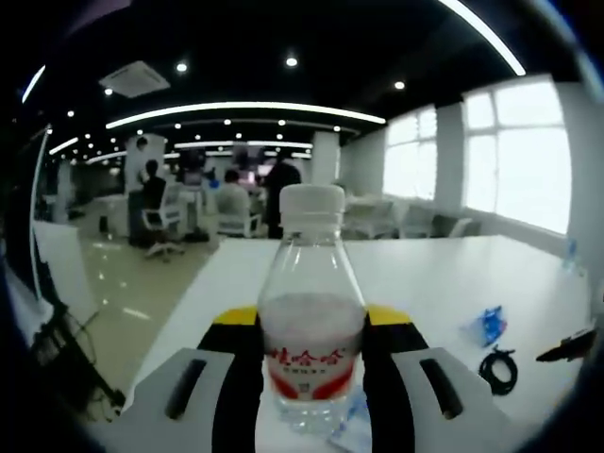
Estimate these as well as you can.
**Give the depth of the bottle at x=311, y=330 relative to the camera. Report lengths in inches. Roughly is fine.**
3 inches

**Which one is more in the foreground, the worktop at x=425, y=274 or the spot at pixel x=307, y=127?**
The worktop at x=425, y=274

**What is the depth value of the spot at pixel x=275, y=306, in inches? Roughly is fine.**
3 inches

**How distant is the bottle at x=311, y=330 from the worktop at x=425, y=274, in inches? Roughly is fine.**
28 inches

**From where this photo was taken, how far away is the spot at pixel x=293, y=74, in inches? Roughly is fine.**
106 inches

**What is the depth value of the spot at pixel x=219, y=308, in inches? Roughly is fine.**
16 inches

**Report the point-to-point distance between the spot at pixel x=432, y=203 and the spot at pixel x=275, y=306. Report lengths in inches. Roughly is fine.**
138 inches

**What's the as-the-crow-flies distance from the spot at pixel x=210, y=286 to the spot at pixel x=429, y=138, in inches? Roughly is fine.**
149 inches

